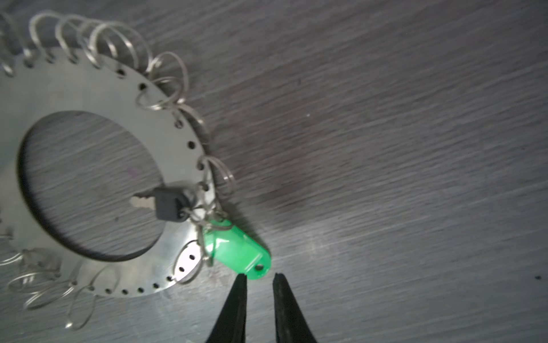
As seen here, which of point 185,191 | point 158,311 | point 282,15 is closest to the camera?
point 282,15

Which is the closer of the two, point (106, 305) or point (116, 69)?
point (116, 69)

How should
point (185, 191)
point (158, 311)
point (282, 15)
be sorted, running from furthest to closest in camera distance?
point (158, 311) → point (185, 191) → point (282, 15)

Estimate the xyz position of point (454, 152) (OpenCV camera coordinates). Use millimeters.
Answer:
(101, -10, 100)

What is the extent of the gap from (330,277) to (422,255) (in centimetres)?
5.6

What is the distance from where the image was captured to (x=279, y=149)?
0.10 m

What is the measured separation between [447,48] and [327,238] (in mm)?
106

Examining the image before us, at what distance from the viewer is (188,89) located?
0.324ft

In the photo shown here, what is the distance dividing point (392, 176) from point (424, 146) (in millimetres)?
21

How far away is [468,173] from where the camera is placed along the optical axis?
10.2cm

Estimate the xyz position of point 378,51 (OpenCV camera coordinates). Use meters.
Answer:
(0.056, -0.054, 0.091)

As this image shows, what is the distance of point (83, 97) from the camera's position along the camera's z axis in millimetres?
102

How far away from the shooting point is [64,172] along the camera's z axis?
0.11 m

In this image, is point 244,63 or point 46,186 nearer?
point 244,63

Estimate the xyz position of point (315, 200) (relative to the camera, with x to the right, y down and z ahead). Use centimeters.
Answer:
(3.1, 1.4, 11.0)

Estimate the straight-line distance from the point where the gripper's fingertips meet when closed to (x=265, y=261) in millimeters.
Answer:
23

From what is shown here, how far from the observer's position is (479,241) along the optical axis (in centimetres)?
11.1

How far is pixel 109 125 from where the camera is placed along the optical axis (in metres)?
0.10

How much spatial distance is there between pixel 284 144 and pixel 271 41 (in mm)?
46

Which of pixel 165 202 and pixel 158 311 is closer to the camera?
pixel 165 202

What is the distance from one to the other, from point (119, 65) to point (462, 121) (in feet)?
0.57

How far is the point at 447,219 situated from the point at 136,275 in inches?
7.60

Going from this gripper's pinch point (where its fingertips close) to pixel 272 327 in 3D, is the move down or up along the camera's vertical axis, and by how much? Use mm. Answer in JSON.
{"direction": "down", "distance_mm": 50}

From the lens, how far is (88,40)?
96mm

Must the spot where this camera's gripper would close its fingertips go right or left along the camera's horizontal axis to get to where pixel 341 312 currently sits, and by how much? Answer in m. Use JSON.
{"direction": "right", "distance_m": 0.054}

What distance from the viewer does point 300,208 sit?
0.366 feet

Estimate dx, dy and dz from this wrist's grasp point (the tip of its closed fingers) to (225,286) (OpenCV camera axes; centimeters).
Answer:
(-2.3, 1.9, 3.3)
